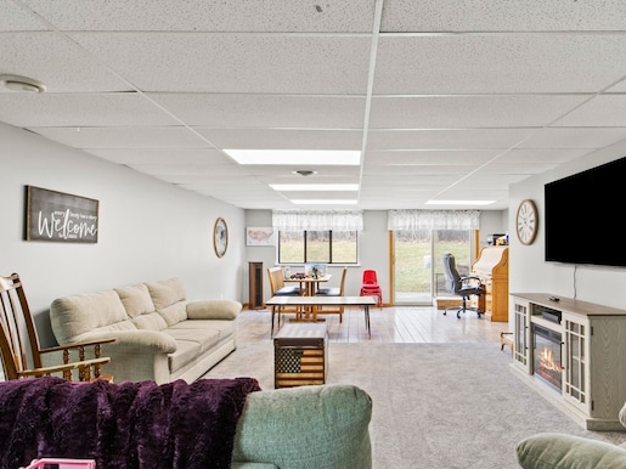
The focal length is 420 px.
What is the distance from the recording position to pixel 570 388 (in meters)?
3.24

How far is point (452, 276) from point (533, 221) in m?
3.29

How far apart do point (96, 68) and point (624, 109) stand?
3.01 meters

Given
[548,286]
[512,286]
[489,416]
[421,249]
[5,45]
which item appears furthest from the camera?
[421,249]

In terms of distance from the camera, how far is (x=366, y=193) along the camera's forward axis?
651cm

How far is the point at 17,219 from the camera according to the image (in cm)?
323

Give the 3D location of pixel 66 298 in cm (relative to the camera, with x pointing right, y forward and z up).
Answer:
(-200, 355, -52)

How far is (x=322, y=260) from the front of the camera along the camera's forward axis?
9717 millimetres

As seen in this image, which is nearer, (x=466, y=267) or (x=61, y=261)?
(x=61, y=261)

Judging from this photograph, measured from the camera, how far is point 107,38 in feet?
5.84

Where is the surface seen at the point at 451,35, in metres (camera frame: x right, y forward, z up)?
(0.56, 1.66, 0.81)

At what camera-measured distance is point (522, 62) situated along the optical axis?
1.86 m

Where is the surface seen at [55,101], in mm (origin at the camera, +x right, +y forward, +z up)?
(-1508, 2571, 783)

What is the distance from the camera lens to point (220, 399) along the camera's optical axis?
1.23m

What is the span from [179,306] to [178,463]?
436 cm

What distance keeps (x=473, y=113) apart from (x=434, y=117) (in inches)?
9.5

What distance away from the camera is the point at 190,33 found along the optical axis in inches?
67.6

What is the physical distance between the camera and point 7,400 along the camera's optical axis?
51.3 inches

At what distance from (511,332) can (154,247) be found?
5.03 metres

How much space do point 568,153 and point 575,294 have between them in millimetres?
1368

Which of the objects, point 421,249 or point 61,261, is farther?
point 421,249

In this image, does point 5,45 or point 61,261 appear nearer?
point 5,45

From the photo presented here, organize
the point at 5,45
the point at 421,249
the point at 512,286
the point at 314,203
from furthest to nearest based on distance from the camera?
1. the point at 421,249
2. the point at 314,203
3. the point at 512,286
4. the point at 5,45
